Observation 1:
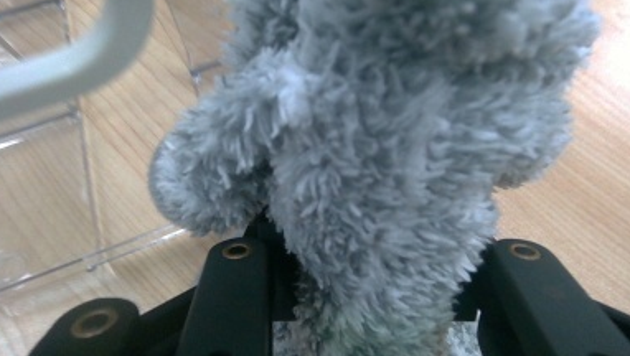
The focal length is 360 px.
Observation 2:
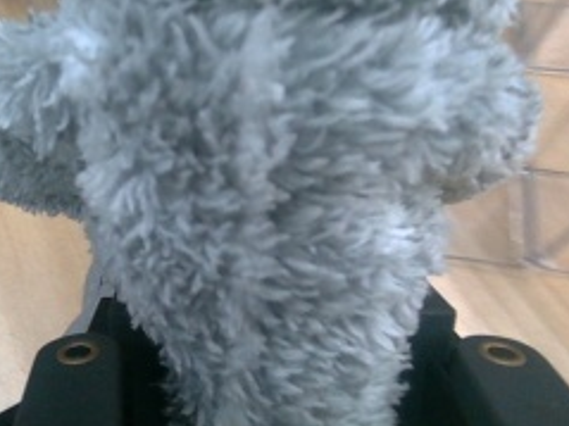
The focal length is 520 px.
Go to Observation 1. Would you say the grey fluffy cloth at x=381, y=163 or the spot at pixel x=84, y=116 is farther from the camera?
Comparing the spot at pixel x=84, y=116 and the grey fluffy cloth at x=381, y=163, the more distant object is the spot at pixel x=84, y=116.
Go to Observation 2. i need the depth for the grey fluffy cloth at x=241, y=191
The grey fluffy cloth at x=241, y=191 is at a depth of 6.4 cm.
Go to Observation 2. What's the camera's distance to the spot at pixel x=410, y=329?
The spot at pixel x=410, y=329 is at a depth of 7.6 cm.
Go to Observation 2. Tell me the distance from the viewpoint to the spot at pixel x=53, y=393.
The photo places the spot at pixel x=53, y=393 at a depth of 6.0 cm.
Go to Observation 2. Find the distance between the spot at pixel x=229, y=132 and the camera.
Looking through the camera, the spot at pixel x=229, y=132 is about 6.2 cm away.
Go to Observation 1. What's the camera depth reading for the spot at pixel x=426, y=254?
The camera's distance to the spot at pixel x=426, y=254 comes out to 6.6 cm.
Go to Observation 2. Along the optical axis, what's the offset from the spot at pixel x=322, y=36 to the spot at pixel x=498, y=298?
Compared with the spot at pixel x=322, y=36, the spot at pixel x=498, y=298 is farther from the lens by 15.2 cm.
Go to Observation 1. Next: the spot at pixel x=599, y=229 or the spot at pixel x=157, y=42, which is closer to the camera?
Depth-wise, of the spot at pixel x=599, y=229 and the spot at pixel x=157, y=42, the nearer is the spot at pixel x=599, y=229.
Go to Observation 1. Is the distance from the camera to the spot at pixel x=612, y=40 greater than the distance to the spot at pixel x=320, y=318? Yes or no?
Yes.
